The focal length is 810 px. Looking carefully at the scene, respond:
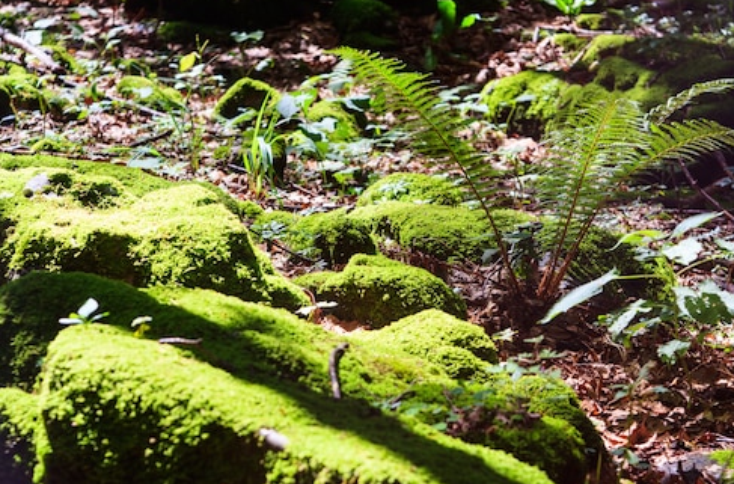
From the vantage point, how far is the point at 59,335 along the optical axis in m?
2.43

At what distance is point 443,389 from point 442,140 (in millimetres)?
1534

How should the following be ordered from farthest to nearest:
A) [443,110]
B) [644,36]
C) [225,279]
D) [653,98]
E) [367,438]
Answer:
[644,36]
[653,98]
[443,110]
[225,279]
[367,438]

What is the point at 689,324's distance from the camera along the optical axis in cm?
368

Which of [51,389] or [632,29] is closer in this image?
[51,389]

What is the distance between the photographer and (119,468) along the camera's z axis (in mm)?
2177

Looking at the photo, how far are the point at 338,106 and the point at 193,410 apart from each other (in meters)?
4.64

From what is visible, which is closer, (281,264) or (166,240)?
(166,240)

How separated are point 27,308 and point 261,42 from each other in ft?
19.6

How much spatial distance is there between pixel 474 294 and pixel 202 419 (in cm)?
215

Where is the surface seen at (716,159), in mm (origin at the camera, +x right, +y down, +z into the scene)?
(2529, -599, 5921)

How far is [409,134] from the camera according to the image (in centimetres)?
394

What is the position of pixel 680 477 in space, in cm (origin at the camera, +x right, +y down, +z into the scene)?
(105, 78, 270)

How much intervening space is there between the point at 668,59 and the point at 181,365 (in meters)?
5.86

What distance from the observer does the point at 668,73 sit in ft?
21.8

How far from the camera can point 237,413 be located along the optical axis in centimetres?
211

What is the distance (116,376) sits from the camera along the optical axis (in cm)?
221

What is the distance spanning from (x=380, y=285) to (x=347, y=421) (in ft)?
5.01

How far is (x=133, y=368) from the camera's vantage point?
7.31 feet

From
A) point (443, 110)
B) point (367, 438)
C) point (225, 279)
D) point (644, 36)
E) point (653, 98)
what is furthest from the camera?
point (644, 36)

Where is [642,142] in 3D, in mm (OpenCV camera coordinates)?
(1312, -473, 3895)

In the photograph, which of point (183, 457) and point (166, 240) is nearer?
point (183, 457)

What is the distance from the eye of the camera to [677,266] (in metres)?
4.36
